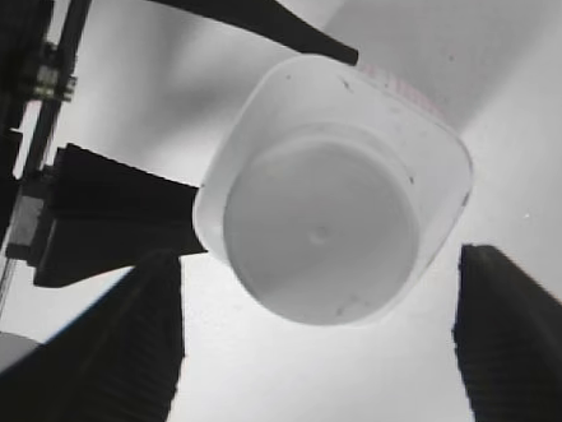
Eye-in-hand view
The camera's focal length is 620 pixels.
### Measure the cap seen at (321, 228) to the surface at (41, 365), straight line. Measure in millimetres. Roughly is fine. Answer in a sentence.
The surface at (41, 365) lies at a distance from the cap seen at (321, 228) of about 55mm.

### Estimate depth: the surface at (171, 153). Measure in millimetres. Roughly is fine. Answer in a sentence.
The estimated depth of the surface at (171, 153) from the camera is 262mm.

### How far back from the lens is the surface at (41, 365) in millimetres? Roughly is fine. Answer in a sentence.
From the viewpoint of this photo, the surface at (41, 365) is 84mm away.

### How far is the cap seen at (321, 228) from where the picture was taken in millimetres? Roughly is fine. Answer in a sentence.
The depth of the cap seen at (321, 228) is 120mm.

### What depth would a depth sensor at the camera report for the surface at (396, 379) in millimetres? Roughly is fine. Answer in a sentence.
Relative to the camera, the surface at (396, 379) sits at a depth of 265mm.

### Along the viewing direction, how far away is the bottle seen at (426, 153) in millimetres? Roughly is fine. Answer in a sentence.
The bottle seen at (426, 153) has a depth from the camera of 139mm.

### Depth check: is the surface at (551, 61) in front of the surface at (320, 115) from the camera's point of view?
no

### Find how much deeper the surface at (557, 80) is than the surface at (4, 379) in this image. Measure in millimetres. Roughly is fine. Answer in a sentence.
From the camera, the surface at (557, 80) is more distant than the surface at (4, 379) by 141mm.

